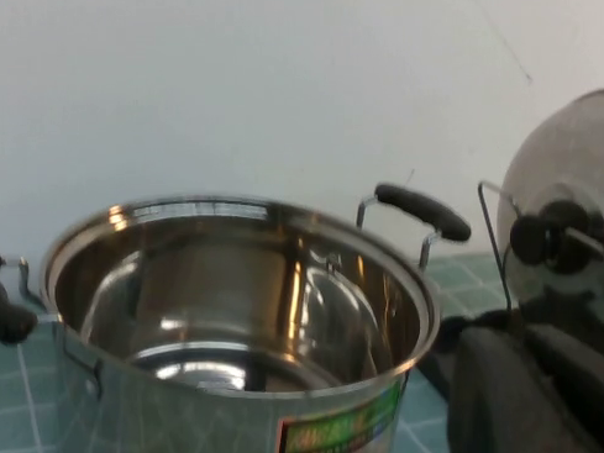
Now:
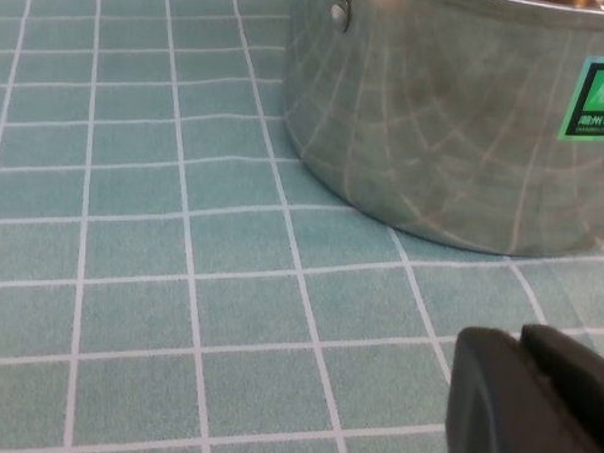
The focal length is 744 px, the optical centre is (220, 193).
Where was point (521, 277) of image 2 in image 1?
out of view
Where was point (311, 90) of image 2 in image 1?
[78, 439]
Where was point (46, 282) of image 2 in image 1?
out of view
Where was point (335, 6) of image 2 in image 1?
[88, 381]
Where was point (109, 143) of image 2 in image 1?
out of view
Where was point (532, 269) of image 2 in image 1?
out of view
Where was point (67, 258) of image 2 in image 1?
out of view
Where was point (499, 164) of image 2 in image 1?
out of view
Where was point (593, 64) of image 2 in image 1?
[284, 424]
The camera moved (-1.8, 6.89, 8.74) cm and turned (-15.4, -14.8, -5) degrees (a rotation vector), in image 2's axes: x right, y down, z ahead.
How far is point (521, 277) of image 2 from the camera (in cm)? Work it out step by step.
Same point in image 1: out of view, so can't triangulate
Depth ≈ 35.0 cm
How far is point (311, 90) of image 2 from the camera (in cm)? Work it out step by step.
Same point in image 1: (78, 439)
Lens distortion: small
With the camera's turn undone = (78, 439) rotated by (15.4, 14.8, 5) degrees = (264, 223)
Disparity in y = 223 - 90 = 133 px
Pixels from centre = 223 - 193 = 30 px
Depth = (focal length * move down - pixels from centre * move ahead) / disparity = (744 * 6.89 - 30 * 8.74) / 133 = (5126.16 - 262.2) / 133 = 4863.96 / 133 = 36.6 cm
